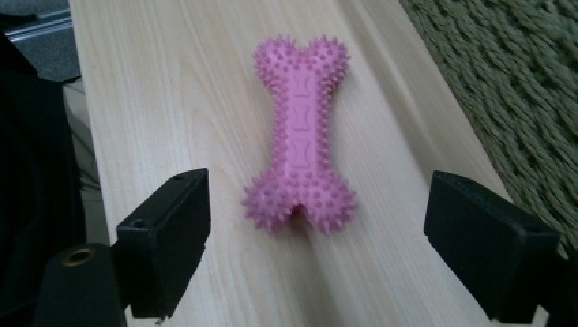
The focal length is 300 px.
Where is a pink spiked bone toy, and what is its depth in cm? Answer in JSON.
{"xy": [300, 185], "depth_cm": 14.8}
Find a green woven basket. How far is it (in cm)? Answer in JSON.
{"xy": [502, 42], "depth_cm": 15.1}
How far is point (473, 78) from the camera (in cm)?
17.2
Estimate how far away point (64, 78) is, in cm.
102.9
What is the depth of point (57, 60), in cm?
104.9
